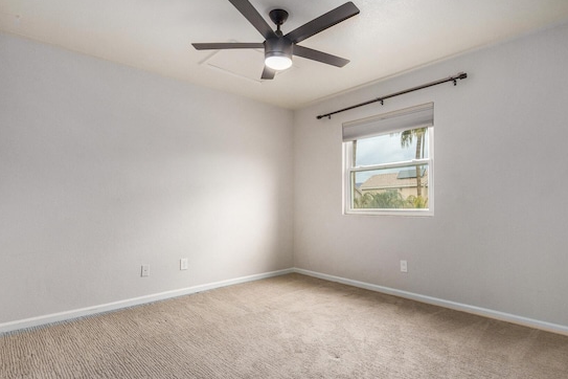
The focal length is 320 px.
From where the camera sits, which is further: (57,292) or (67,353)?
(57,292)

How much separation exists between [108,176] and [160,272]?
113 centimetres

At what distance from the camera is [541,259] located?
2512 mm

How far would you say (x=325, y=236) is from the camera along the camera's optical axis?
4.31m

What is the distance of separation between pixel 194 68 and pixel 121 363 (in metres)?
2.74

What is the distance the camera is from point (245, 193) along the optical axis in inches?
167

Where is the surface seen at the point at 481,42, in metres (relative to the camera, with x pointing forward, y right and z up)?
(2.80, 1.76, 1.30)

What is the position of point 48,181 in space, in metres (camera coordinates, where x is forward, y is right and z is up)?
(2.85, -2.05, 0.06)

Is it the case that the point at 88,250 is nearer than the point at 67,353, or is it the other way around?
the point at 67,353

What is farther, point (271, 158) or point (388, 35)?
point (271, 158)

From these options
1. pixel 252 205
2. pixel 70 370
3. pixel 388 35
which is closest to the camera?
pixel 70 370

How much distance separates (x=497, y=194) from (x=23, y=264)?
412cm

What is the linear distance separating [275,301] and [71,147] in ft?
8.04

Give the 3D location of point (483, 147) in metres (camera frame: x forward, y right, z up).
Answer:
(2.86, 1.84, 0.39)

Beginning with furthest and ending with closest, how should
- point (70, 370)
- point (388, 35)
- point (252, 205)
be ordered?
point (252, 205) → point (388, 35) → point (70, 370)

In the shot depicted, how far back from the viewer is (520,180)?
263 cm

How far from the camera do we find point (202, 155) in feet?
12.6

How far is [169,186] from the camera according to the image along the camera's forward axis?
356cm

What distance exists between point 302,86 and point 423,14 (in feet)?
5.58

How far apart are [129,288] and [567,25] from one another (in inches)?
177

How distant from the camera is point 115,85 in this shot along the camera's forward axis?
3.26m

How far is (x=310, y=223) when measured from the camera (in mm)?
4533

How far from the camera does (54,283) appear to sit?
2837 millimetres
